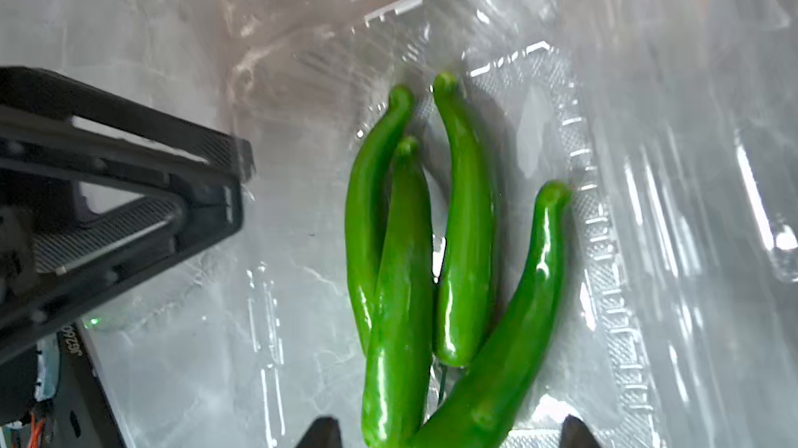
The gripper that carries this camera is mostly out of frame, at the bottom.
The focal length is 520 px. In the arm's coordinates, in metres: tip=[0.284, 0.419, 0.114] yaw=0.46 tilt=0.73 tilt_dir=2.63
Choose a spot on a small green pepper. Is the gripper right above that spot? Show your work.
Small green pepper: at (470, 425)
Spot straight below the gripper: (576, 339)
Offset right in the picture ≈ -0.028 m
Offset up in the picture ≈ -0.022 m
Picture right, in the arm's axes = (cos(yaw), sin(yaw)) = (cos(0.46), sin(0.46)) = (0.896, 0.444)
Picture up, in the arm's axes = (-sin(yaw), cos(yaw)) = (-0.444, 0.896)
Move = offset right × picture right + offset up × picture up = -0.028 × (0.896, 0.444) + (-0.022) × (-0.444, 0.896) = (-0.015, -0.032) m
Target = tip + move = (0.284, 0.419) + (-0.015, -0.032) = (0.269, 0.387) m
Length of the move = √((-0.015)² + (-0.032)²) = 0.035 m
Lined up (within 0.02 m)? 0.035 ≥ 0.02, so no
